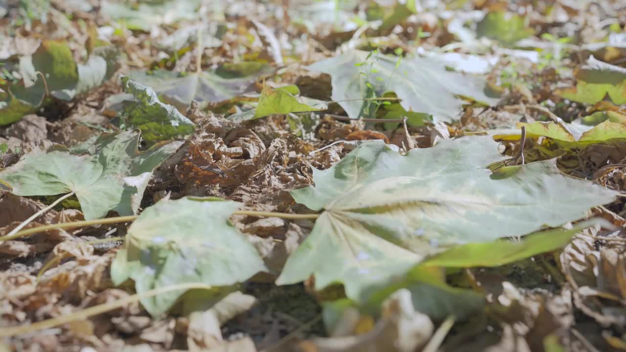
Input: I'd like the distance from the camera to the fallen leaf seen at (185, 251). (in centimeters) Leave out the unit.
Output: 31.6
